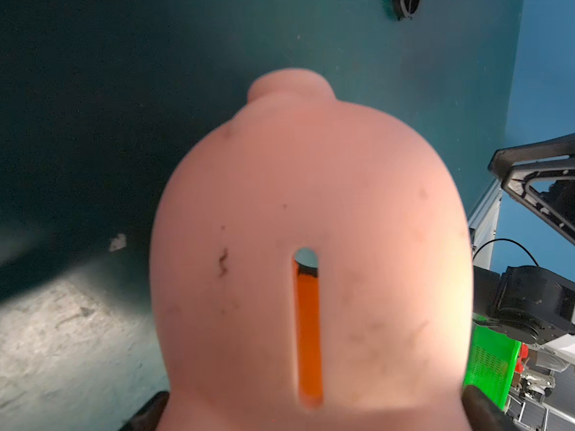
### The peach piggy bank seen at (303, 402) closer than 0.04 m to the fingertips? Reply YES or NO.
YES

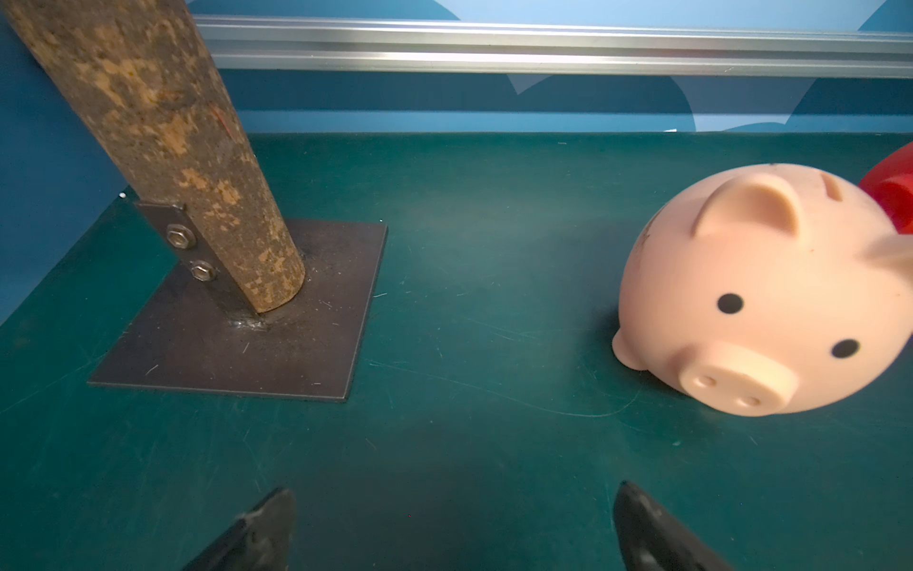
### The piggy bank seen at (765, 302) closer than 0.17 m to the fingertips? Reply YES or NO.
YES

